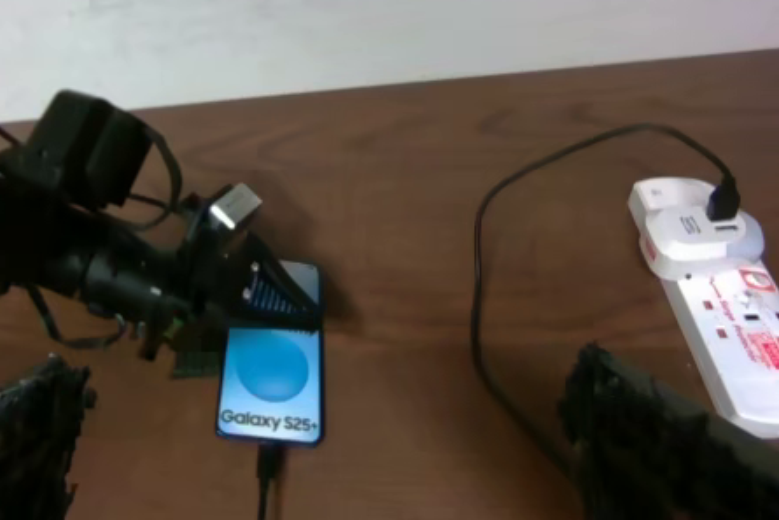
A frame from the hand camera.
To push the black plug located at (723, 205) toward the phone located at (272, 377), should I put my hand on the left or right side of the black plug located at (723, 205), as seen from the camera?
=> right
Compared with the black plug located at (723, 205), which side edge of the frame is the phone located at (272, 377) closer to, left or right?
=> left
